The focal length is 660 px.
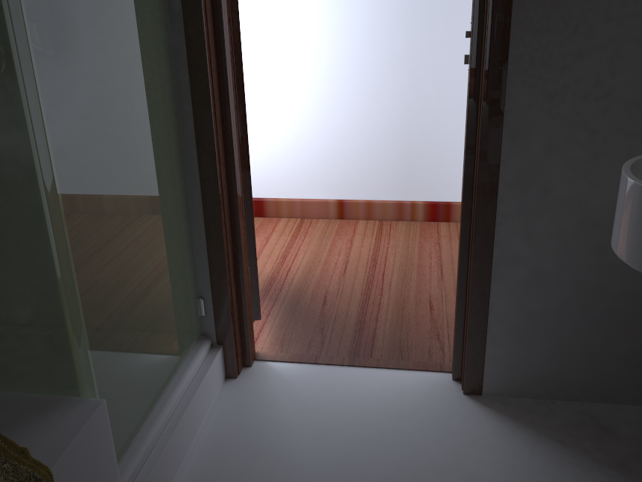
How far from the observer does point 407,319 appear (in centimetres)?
257

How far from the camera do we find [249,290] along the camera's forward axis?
2.24m

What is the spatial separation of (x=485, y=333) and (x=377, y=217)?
1637 mm

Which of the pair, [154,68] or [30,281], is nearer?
[30,281]

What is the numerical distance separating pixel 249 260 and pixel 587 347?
1098mm

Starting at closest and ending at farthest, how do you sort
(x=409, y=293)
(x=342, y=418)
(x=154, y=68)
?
1. (x=154, y=68)
2. (x=342, y=418)
3. (x=409, y=293)

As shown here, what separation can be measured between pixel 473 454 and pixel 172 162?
118 cm

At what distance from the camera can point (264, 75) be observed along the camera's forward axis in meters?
3.42

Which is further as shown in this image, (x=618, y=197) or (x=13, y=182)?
(x=618, y=197)

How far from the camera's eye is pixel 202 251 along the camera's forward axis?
2067 mm

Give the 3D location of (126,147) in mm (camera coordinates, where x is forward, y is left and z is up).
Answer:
(1570, 465, 224)

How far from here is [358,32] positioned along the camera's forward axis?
3.27 m

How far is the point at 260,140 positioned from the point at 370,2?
90 centimetres

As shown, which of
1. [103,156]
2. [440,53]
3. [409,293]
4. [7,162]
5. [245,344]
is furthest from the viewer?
[440,53]

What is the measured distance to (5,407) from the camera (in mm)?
1353

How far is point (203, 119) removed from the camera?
1903 mm

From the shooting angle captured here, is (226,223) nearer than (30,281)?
No

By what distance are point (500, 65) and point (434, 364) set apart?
1.04 metres

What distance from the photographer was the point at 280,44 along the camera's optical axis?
3352 mm

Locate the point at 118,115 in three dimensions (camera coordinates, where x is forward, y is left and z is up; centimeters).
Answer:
(152, 47, 29)

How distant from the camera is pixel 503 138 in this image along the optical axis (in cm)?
180

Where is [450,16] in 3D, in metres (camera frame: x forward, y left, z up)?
(3.18, -0.62, 1.07)

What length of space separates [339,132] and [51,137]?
2335mm
